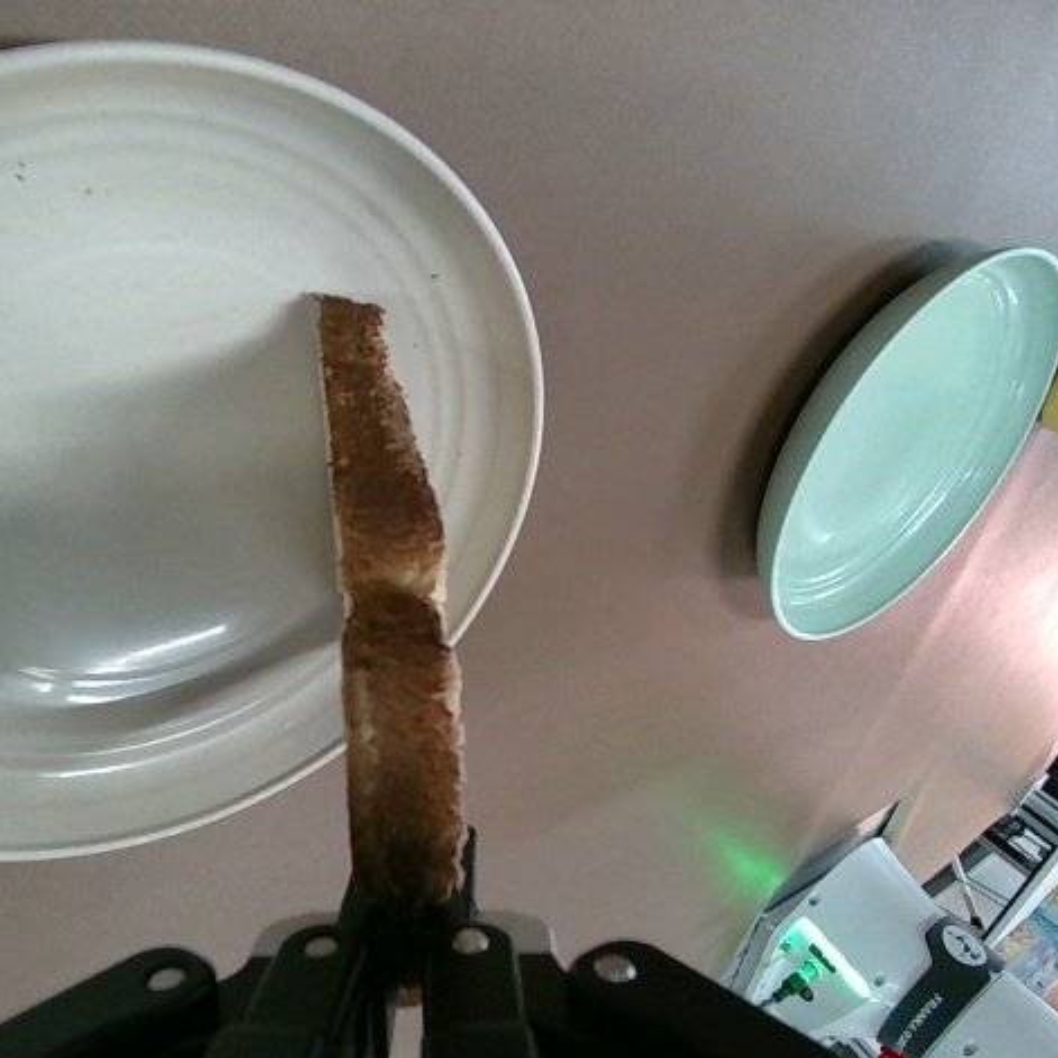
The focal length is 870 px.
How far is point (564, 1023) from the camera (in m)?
0.107
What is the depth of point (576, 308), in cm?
26.7
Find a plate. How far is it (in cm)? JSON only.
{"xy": [19, 495], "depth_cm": 18.8}
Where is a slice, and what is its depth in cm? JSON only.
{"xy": [389, 654], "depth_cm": 12.0}
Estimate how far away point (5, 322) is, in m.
0.171
